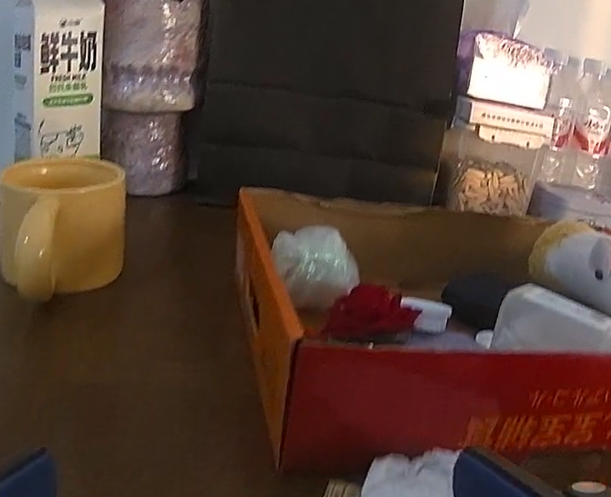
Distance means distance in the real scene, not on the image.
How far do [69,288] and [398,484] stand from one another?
0.901 feet

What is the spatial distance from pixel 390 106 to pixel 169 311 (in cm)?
34.5

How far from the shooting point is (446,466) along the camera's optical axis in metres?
0.270

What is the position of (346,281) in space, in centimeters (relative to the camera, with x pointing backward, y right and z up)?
(-41.8, 2.8, -2.2)

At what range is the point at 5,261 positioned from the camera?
0.406 metres

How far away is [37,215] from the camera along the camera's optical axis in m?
0.366

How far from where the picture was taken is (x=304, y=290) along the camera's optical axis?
1.349 feet

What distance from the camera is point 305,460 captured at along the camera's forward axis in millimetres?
273

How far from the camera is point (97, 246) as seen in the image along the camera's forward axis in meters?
0.421

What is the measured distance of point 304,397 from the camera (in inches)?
10.17

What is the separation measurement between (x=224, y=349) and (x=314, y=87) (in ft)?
1.134

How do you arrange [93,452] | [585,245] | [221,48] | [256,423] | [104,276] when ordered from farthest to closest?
[221,48], [104,276], [585,245], [256,423], [93,452]

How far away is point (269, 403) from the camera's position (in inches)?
12.14

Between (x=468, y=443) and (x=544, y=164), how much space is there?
55.4 centimetres

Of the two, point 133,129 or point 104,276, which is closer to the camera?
point 104,276

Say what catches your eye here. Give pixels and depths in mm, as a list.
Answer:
- dark wooden table [94,377]: 331 mm

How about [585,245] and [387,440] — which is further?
[585,245]

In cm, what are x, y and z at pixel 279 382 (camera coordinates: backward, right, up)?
(-27.7, -1.2, -6.0)
